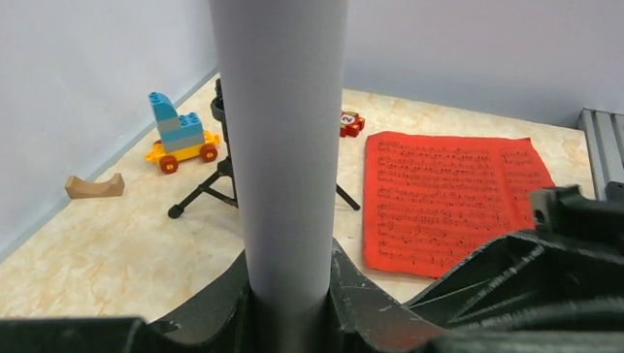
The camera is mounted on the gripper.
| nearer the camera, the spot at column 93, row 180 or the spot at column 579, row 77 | The spot at column 93, row 180. |
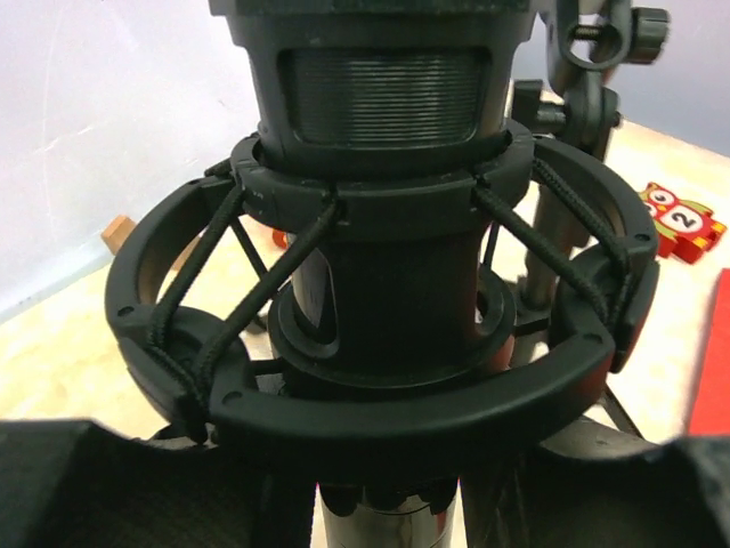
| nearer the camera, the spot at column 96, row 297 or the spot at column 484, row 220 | The spot at column 484, row 220. |
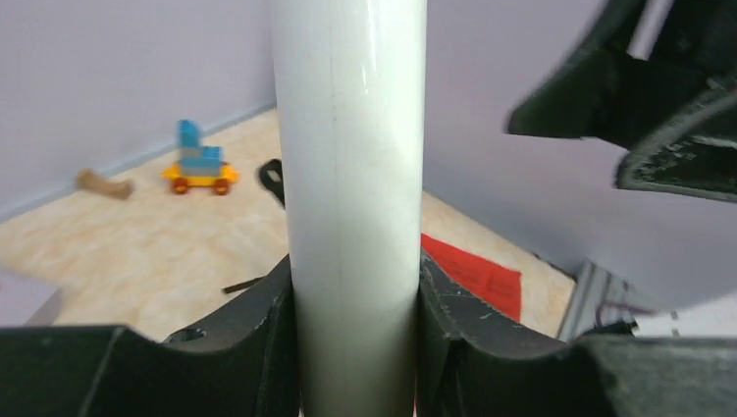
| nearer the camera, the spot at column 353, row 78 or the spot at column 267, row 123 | The spot at column 353, row 78. |
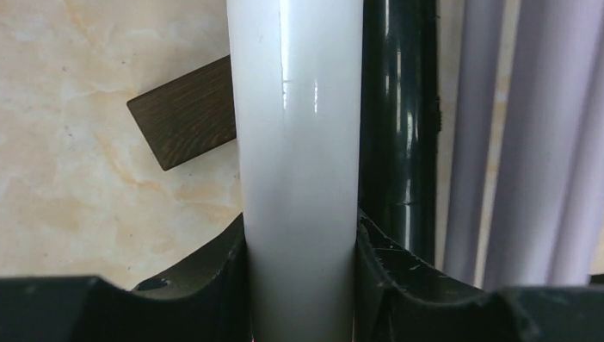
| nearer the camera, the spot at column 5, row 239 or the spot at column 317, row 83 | The spot at column 317, row 83. |
